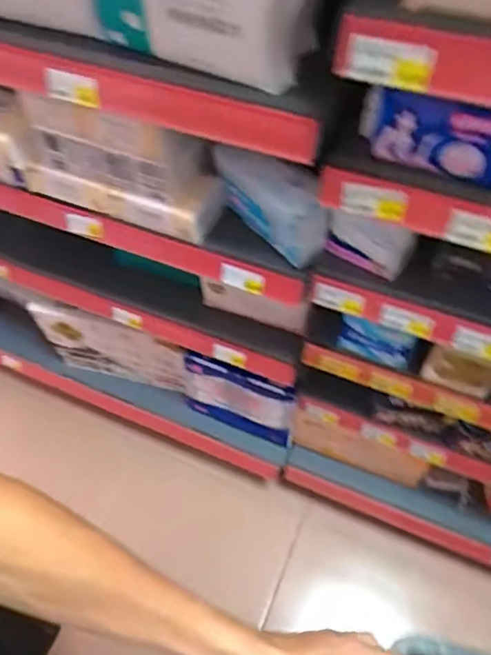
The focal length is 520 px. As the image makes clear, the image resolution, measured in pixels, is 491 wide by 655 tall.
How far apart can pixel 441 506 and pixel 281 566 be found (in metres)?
0.417

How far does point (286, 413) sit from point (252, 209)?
1.901 ft

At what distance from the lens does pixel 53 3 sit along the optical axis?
0.556 m

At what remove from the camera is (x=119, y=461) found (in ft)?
5.099

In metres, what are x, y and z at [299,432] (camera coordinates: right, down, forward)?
(0.121, 0.235, 1.166)

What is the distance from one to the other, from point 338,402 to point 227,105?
642mm

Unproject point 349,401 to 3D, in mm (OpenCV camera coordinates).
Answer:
(195, 139, 983)

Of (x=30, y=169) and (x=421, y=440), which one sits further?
(x=421, y=440)

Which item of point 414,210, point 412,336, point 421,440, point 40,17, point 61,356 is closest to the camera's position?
point 414,210

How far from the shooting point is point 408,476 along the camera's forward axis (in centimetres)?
110.5

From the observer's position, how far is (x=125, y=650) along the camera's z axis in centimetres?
120.6

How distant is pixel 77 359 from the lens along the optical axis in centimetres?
133.8

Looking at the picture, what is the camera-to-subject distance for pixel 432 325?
63.6 centimetres

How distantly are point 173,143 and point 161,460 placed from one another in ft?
3.647

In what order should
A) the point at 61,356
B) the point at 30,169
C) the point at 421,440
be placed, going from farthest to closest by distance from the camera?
the point at 61,356 > the point at 421,440 > the point at 30,169

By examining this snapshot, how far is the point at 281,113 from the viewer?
0.482 meters

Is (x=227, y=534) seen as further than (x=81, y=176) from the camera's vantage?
Yes

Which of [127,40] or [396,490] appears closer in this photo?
[127,40]

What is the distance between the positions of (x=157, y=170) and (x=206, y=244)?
0.419 ft

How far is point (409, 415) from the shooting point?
2.892ft

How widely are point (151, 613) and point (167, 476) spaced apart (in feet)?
3.867

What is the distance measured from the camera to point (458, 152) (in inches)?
18.41

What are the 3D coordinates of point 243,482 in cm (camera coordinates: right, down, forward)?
(-0.6, 41.1, 138.3)
